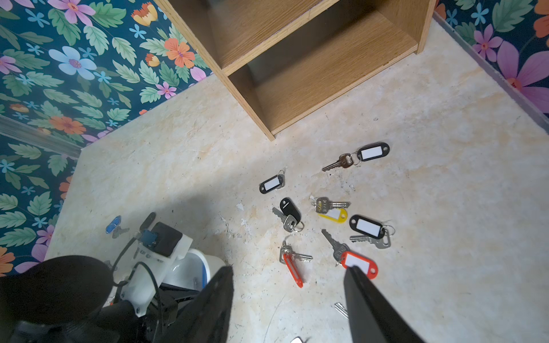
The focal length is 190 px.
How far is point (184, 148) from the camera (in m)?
0.50
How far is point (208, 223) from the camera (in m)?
0.38
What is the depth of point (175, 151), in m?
0.51
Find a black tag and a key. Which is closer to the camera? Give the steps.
Black tag: at (364, 225), depth ≈ 27.6 cm
Key: at (344, 162), depth ≈ 32.5 cm
Comparison: 27.6 < 32.5
Closer to the camera: black tag
